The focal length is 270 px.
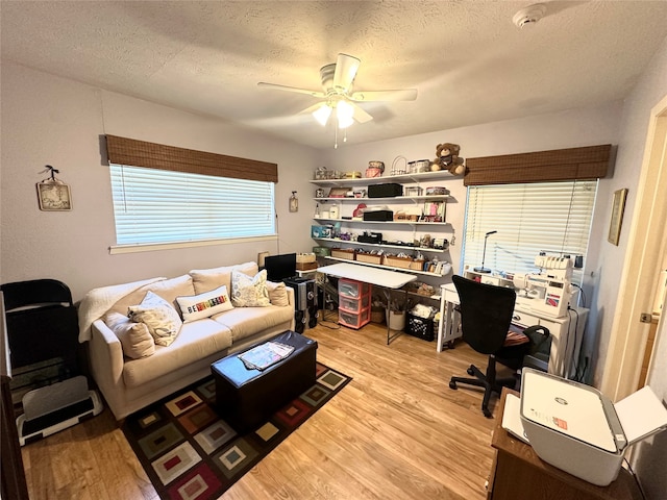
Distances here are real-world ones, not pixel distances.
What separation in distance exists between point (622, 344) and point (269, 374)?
2.22 m

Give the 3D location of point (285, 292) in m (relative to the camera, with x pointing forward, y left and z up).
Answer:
(2.96, 0.53, -0.47)

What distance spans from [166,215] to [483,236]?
346 cm

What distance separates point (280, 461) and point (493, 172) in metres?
3.15

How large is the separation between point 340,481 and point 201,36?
2.66 metres

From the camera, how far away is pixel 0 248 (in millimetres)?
1937

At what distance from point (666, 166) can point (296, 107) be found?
2569 mm

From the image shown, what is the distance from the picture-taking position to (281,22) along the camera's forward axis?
1401 millimetres

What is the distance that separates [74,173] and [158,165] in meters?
0.62

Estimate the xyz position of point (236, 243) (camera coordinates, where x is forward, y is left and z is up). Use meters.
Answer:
(3.37, 1.22, 0.09)

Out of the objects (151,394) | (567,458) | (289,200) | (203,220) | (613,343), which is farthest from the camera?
(289,200)

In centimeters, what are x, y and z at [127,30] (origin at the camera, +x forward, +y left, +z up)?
(149, 114, 122)

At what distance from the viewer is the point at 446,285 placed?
2848 millimetres

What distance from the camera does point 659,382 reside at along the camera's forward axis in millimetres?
1101

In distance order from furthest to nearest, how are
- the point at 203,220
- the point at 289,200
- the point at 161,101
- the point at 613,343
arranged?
the point at 289,200 > the point at 203,220 > the point at 161,101 > the point at 613,343

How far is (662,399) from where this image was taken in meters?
1.05

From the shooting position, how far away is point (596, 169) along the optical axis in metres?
2.31

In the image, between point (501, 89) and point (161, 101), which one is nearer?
point (501, 89)

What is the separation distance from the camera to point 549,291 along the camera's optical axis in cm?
212

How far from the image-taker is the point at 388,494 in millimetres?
1465

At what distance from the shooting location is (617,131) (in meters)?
2.27

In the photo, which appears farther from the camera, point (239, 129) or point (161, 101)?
point (239, 129)

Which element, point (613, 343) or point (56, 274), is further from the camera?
point (56, 274)
